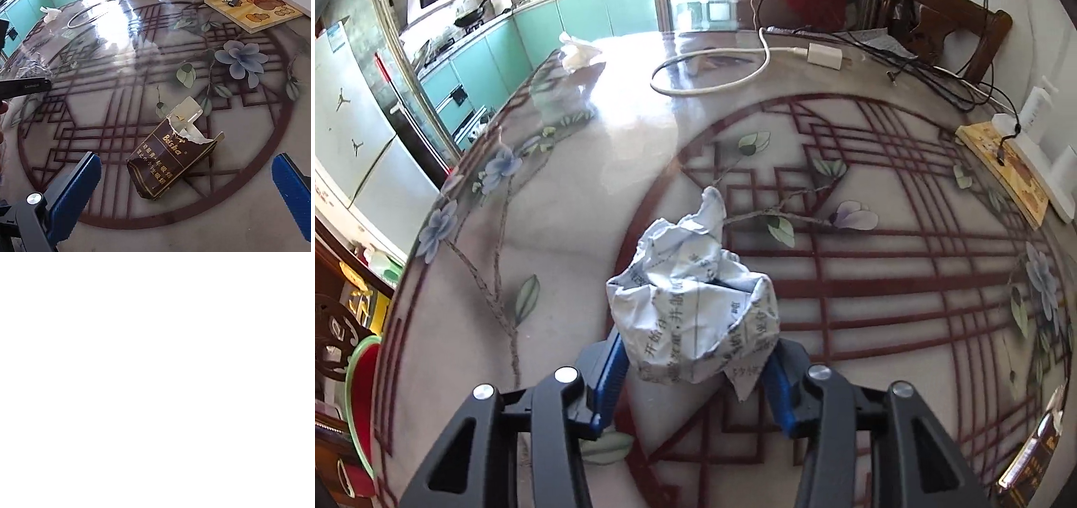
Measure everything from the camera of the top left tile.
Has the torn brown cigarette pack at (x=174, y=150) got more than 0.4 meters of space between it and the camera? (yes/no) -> No.
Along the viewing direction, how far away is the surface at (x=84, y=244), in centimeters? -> 17.9 centimeters.
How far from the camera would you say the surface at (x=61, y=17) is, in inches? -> 21.6 inches.
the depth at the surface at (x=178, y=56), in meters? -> 0.290 meters.
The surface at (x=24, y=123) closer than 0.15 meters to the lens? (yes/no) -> No.
